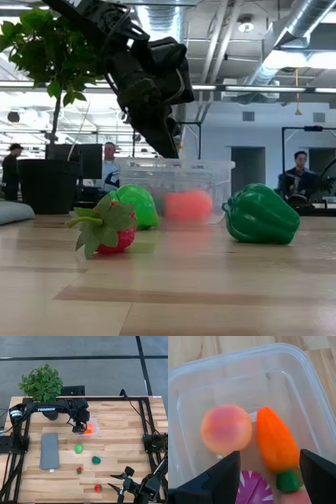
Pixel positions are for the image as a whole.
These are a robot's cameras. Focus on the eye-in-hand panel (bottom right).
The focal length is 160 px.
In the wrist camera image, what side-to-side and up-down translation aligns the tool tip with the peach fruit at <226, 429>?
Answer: Left 3.6 centimetres / up 0.2 centimetres.
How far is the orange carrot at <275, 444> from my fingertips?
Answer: 5.4 centimetres.
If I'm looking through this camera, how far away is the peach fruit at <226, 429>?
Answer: 15.4 centimetres.
